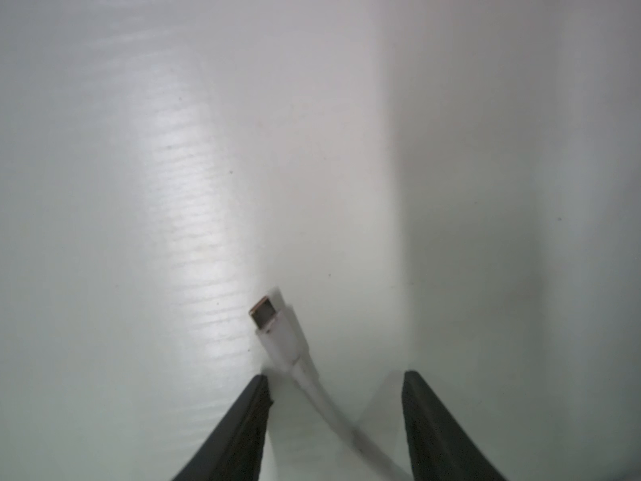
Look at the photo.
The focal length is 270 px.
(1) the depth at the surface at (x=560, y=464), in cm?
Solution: 11.0 cm.
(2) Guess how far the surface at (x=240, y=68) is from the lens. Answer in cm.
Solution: 8.0 cm.
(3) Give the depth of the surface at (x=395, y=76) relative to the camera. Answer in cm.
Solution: 8.2 cm.
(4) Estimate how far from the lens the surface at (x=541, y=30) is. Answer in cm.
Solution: 8.1 cm.
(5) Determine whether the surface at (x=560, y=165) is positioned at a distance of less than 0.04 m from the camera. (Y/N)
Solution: N.
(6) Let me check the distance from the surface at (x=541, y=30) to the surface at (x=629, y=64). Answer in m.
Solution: 0.034 m.
